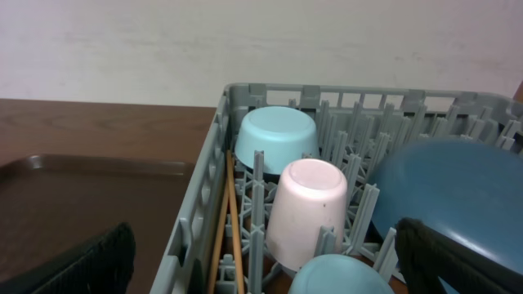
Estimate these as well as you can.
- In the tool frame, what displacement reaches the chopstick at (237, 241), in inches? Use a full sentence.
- The TCP reaches the chopstick at (237, 241) after a tool-frame translation of 0.9 inches left, 5.0 inches down and 5.2 inches forward.
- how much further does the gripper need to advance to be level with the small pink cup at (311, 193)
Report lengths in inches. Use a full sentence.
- The small pink cup at (311, 193) lies ahead of the gripper tips, along the gripper axis, by 4.0 inches.
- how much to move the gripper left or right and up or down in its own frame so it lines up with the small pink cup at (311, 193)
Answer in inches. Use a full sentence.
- To line the gripper up with the small pink cup at (311, 193) in its own frame, it should move 1.6 inches right and 1.9 inches down.
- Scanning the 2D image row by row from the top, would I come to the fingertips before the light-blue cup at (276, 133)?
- No.
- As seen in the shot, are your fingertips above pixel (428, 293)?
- Yes.
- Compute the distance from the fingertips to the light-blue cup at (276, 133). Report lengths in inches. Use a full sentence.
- The distance from the fingertips to the light-blue cup at (276, 133) is 9.0 inches.
